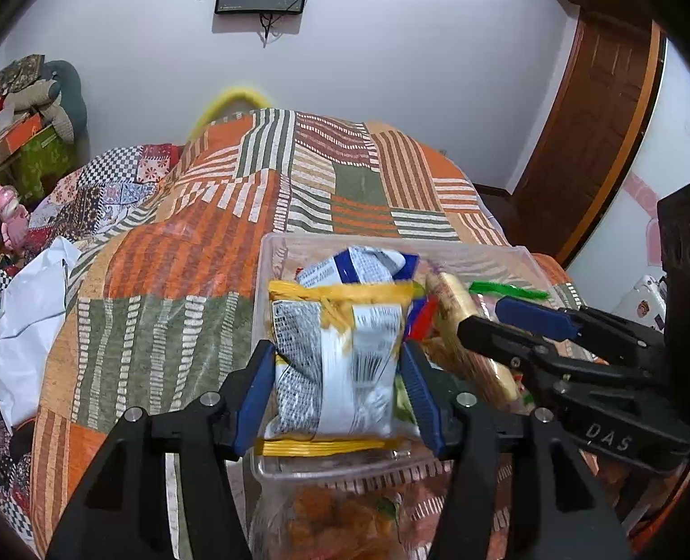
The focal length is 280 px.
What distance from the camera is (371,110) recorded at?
132.0cm

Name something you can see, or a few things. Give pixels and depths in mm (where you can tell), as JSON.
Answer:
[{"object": "yellow-edged bag", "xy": [335, 366], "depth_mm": 102}, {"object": "orange snack bag", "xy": [339, 523]}, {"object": "bed", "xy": [158, 277], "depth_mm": 204}, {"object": "clear bin", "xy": [267, 263]}]

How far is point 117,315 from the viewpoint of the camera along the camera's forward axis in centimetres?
18.3

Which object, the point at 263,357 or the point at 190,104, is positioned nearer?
the point at 263,357

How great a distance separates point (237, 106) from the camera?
1.088 meters

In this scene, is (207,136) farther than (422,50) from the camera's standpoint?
No

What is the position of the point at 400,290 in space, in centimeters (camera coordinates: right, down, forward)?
(2.5, 0.5, 12.3)

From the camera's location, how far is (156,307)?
0.190 m

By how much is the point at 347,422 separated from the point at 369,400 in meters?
0.013

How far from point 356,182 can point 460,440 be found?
0.502 m

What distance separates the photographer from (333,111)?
128.0 centimetres

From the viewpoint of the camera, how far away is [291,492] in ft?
0.444

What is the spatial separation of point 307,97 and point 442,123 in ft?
2.814

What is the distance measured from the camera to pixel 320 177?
1.499 ft

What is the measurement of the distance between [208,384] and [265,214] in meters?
0.262

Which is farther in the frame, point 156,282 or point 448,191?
point 448,191

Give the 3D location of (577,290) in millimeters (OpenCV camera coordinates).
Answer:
(350, 18, 306)

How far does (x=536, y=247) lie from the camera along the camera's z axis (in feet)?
5.805
